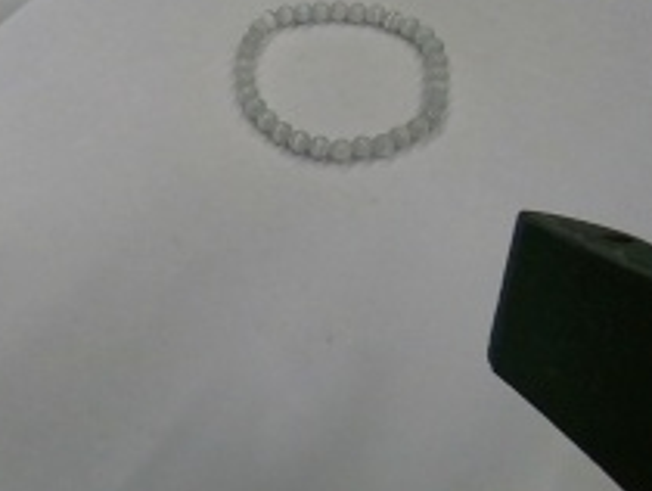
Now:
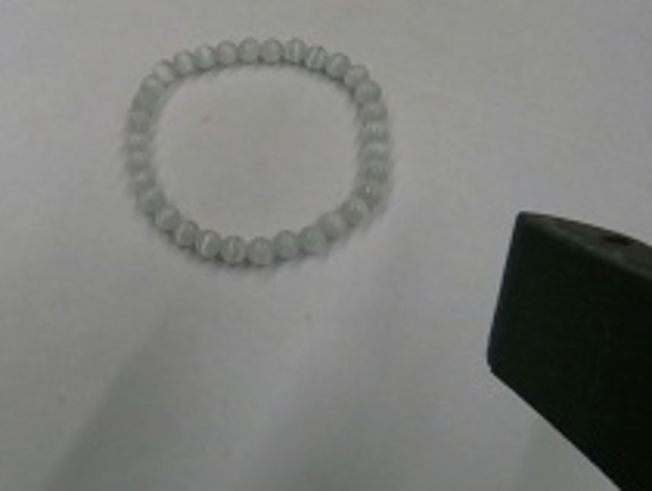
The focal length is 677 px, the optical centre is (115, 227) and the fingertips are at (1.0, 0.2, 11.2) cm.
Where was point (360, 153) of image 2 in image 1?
[424, 88]
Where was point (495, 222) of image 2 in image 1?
[529, 149]
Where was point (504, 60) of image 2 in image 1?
[546, 34]
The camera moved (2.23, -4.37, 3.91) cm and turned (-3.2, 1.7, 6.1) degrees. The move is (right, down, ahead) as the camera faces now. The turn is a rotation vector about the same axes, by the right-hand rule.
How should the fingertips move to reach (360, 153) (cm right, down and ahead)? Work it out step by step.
Same point in image 1: (424, 88)
Lens distortion: small
Corrected for the turn = (424, 88) rotated by (3.2, -1.7, -6.1) degrees = (386, 19)
Parallax in y = 19 - 153 = -134 px
Pixels from centre = 19 - 227 = -208 px
Depth = (focal length · move down - pixels from centre · move ahead) / parallax = (677 · (-4.37) - (-208) · 3.91) / (-134) = (-2958.49 - (-813.28)) / (-134) = -2145.21 / (-134) = 16.0 cm
Right of the camera = (x - centre x) · depth / focal length = (360 - 115) · 16.0 / 677 = 5.8 cm
Down from the camera = (y - centre y) · depth / focal length = (153 - 227) · 16.0 / 677 = -1.7 cm
From the fingertips = (right, down, depth) - fingertips = (5.8, -1.7, 16.0) - (1.0, 0.2, 11.2) = (4.8, -1.9, 4.8) cm
Is that point where the fingertips would close? no
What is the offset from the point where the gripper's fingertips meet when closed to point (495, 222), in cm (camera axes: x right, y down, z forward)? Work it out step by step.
Same point in image 1: (529, 149)
Lens distortion: small
Corrected for the turn = (529, 149) rotated by (3.2, -1.7, -6.1) degrees = (493, 70)
Parallax in y = 70 - 222 = -152 px
Pixels from centre = 70 - 227 = -157 px
Depth = (focal length · move down - pixels from centre · move ahead) / parallax = (677 · (-4.37) - (-157) · 3.91) / (-152) = (-2958.49 - (-613.87)) / (-152) = -2344.62 / (-152) = 15.4 cm
Right of the camera = (x - centre x) · depth / focal length = (495 - 115) · 15.4 / 677 = 8.6 cm
Down from the camera = (y - centre y) · depth / focal length = (222 - 227) · 15.4 / 677 = -0.1 cm
From the fingertips = (right, down, depth) - fingertips = (8.6, -0.1, 15.4) - (1.0, 0.2, 11.2) = (7.6, -0.3, 4.2) cm
Is that point where the fingertips would close? no
